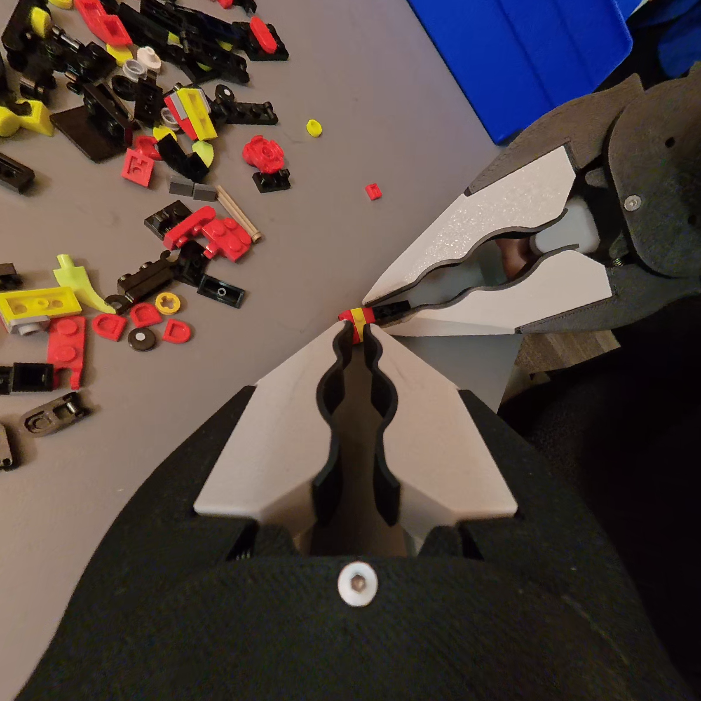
[request] What is the depth value of the spot at x=12, y=256? Answer in a sentence.
[reply] The camera sees the spot at x=12, y=256 at a depth of 10.3 centimetres.
[request] What is the depth value of the spot at x=67, y=547? Answer in a sentence.
[reply] The camera sees the spot at x=67, y=547 at a depth of 9.5 centimetres.
[request] What is the depth value of the spot at x=317, y=355? Answer in a sentence.
[reply] The camera sees the spot at x=317, y=355 at a depth of 11.1 centimetres.
[request] What is the depth value of the spot at x=239, y=676? Answer in a sentence.
[reply] The camera sees the spot at x=239, y=676 at a depth of 4.1 centimetres.
[request] What is the depth value of the spot at x=252, y=371? Answer in a sentence.
[reply] The camera sees the spot at x=252, y=371 at a depth of 13.5 centimetres.
[request] What is the depth value of the spot at x=688, y=376? Answer in a sentence.
[reply] The camera sees the spot at x=688, y=376 at a depth of 22.2 centimetres.
